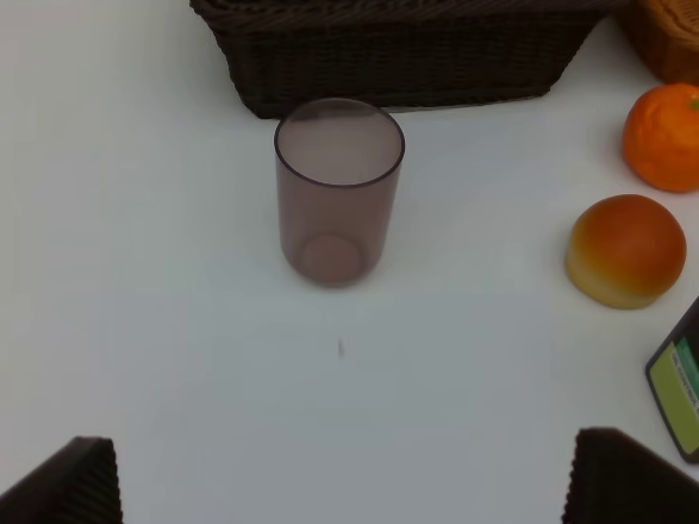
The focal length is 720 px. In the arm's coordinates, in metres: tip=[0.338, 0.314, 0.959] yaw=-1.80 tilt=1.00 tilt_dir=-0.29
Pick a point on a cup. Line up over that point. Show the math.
Cup: at (338, 189)
Spot straight below the gripper: below the image
Error right in the image ≈ 0.018 m
Error up in the image ≈ 0.190 m
Image right, in the arm's axes = (cos(yaw), sin(yaw)) = (cos(-1.80), sin(-1.80)) = (-0.227, -0.974)
Image up, in the arm's axes = (-sin(yaw), cos(yaw)) = (0.974, -0.227)
Move = error right × image right + error up × image up = 0.018 × (-0.227, -0.974) + 0.190 × (0.974, -0.227) = (0.181, -0.061) m
New position = tip + move = (0.338, 0.314) + (0.181, -0.061) = (0.519, 0.253) m
Distance to move = √(0.181² + (-0.061)²) = 0.191 m
Lined up already (within 0.02 m)? 0.191 ≥ 0.02, so no
